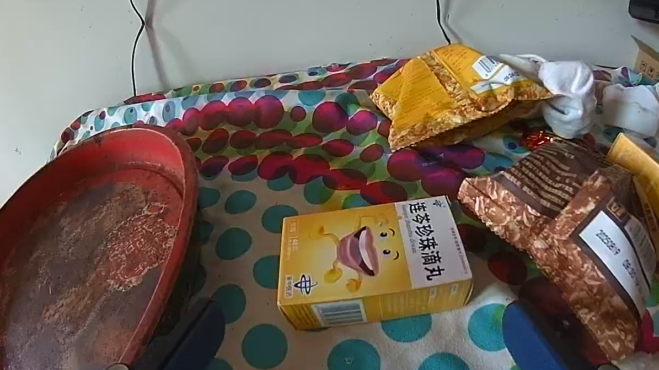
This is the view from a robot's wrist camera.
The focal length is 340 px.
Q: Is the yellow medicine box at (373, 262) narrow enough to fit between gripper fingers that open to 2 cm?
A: No.
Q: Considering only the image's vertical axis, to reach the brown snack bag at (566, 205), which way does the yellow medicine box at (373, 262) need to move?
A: Up.
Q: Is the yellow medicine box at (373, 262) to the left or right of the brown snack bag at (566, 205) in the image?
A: Left.
